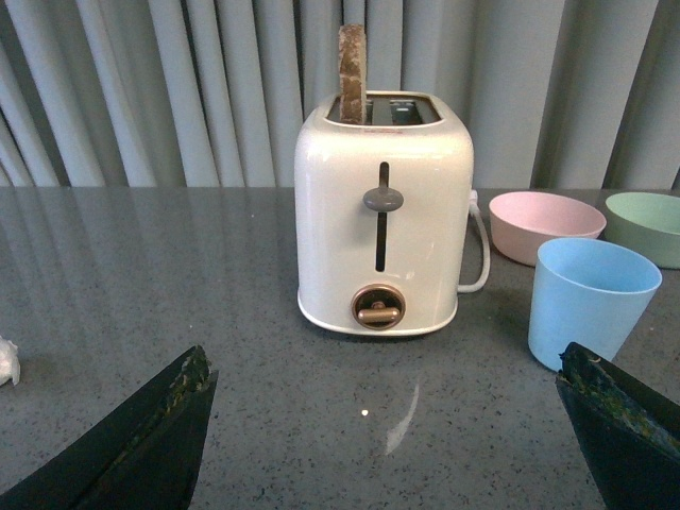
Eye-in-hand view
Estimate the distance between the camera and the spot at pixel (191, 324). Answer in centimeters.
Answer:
It's about 36.1 cm away.
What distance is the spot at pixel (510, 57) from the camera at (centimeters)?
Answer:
The depth is 55.7 cm.
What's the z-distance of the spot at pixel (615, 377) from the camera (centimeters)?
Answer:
Roughly 8.3 cm from the viewpoint.
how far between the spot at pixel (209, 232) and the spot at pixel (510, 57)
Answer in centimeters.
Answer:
Best guess: 45.2 cm.
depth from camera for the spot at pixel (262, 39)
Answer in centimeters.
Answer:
Roughly 55.1 cm from the viewpoint.
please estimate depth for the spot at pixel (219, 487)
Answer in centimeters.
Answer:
Maybe 23.5 cm.
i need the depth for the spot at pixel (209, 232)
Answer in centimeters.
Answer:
Roughly 51.7 cm.
